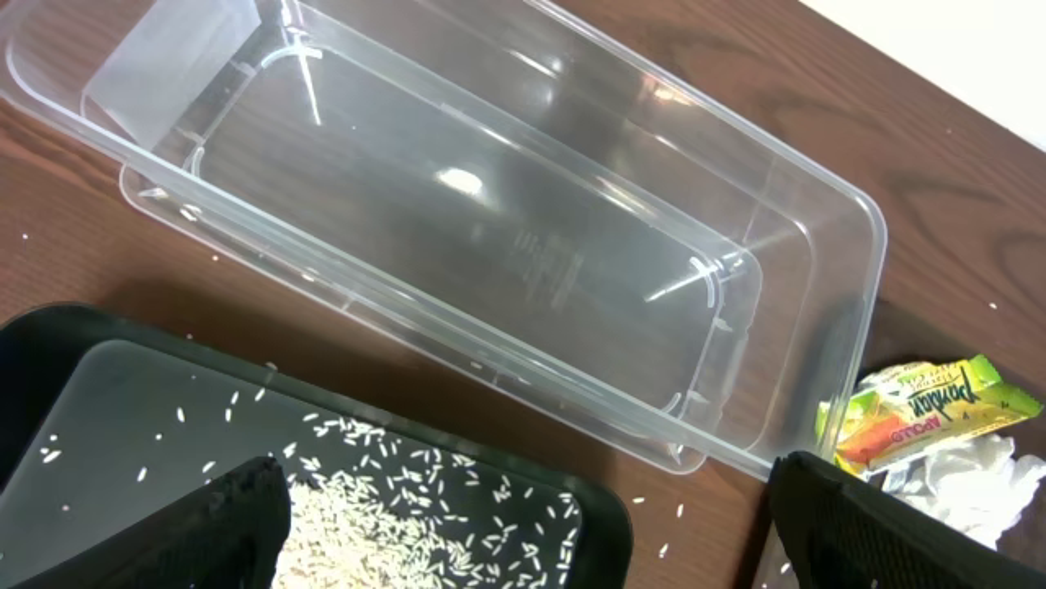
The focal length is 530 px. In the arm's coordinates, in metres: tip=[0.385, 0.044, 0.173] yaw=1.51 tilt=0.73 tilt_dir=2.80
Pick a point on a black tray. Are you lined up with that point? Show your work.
Black tray: pixel (49, 337)
Going straight down, the gripper lands at: (434, 447)
Error right in the image ≈ -0.162 m
Error up in the image ≈ 0.042 m
Image right, in the arm's axes = (cos(yaw), sin(yaw)) = (cos(1.51), sin(1.51)) = (0.061, 0.998)
Image up, in the arm's axes = (-sin(yaw), cos(yaw)) = (-0.998, 0.061)
Move = error right * image right + error up * image up = -0.162 * (0.061, 0.998) + 0.042 * (-0.998, 0.061) = (-0.052, -0.159) m
New position = tip + move = (0.385, 0.044) + (-0.052, -0.159) = (0.333, -0.115) m
Distance to move = sqrt((-0.052)^2 + (-0.159)^2) = 0.167 m
Lined up (within 0.02 m)? 0.167 >= 0.02, so no
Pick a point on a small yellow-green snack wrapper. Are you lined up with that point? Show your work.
Small yellow-green snack wrapper: pixel (924, 406)
Going straight down, the gripper lands at: (434, 447)
Error right in the image ≈ 0.292 m
Error up in the image ≈ 0.025 m
Image right, in the arm's axes = (cos(yaw), sin(yaw)) = (cos(1.51), sin(1.51)) = (0.061, 0.998)
Image up, in the arm's axes = (-sin(yaw), cos(yaw)) = (-0.998, 0.061)
Move = error right * image right + error up * image up = 0.292 * (0.061, 0.998) + 0.025 * (-0.998, 0.061) = (-0.007, 0.293) m
New position = tip + move = (0.385, 0.044) + (-0.007, 0.293) = (0.378, 0.337) m
Distance to move = sqrt((-0.007)^2 + 0.293^2) = 0.293 m
Lined up (within 0.02 m)? 0.293 >= 0.02, so no
